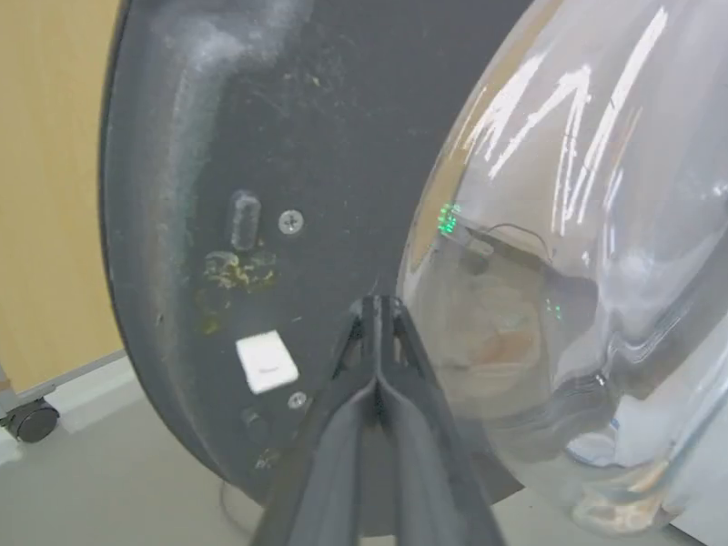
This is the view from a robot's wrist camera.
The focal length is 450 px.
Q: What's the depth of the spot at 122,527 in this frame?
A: 58.0 cm.
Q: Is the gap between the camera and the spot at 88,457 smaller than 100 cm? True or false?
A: True.
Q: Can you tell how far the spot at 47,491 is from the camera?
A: 62.6 cm.
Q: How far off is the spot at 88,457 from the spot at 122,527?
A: 14.9 cm.
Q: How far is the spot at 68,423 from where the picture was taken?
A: 72.0 cm.
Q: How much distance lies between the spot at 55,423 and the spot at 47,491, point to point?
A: 12.2 cm.
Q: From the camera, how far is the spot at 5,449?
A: 68.2 cm.
